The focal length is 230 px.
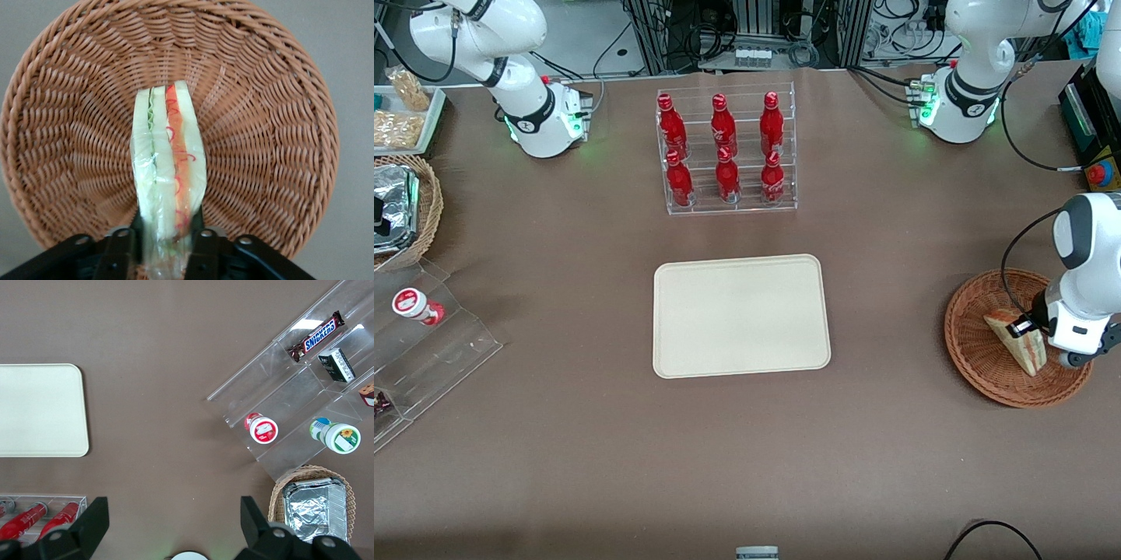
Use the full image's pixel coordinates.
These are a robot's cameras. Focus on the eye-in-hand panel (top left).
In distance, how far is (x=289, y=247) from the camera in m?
0.208

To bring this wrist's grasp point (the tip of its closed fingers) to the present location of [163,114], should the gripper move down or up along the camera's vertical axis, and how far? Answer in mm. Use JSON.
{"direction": "up", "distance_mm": 72}

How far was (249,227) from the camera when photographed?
0.800 feet

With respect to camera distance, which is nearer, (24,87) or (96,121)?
(24,87)

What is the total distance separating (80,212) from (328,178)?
249 millimetres

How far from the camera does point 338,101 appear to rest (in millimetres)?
229

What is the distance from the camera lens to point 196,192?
0.456ft

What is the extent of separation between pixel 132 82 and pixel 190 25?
7.8cm

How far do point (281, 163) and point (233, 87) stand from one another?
0.090 m

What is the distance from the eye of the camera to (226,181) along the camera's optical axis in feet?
0.787

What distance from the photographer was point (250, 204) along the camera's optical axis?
24.5cm

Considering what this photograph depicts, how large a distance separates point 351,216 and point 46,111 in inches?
13.39

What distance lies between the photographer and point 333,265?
270mm

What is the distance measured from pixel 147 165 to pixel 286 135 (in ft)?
0.469

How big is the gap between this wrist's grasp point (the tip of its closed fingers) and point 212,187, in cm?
8.8

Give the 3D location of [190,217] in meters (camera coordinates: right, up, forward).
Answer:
(0.001, -0.044, 0.134)

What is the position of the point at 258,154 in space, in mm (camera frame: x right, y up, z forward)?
(72, -12, 232)

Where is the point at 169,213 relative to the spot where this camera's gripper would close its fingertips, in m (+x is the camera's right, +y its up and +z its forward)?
(0.001, 0.011, -0.031)

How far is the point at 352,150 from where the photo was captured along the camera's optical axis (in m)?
0.239

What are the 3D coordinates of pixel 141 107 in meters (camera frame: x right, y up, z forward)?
(-0.033, 0.026, 0.161)

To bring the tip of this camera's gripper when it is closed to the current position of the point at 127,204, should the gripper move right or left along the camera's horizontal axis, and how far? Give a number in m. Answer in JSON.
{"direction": "left", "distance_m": 0.055}

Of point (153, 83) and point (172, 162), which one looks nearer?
point (172, 162)

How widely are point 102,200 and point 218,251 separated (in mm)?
185

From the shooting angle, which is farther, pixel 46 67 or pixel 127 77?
pixel 127 77

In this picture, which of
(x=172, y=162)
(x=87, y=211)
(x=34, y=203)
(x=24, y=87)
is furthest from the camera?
(x=87, y=211)

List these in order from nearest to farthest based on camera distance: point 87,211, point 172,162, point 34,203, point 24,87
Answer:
point 172,162, point 24,87, point 34,203, point 87,211

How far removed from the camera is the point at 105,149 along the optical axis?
237mm
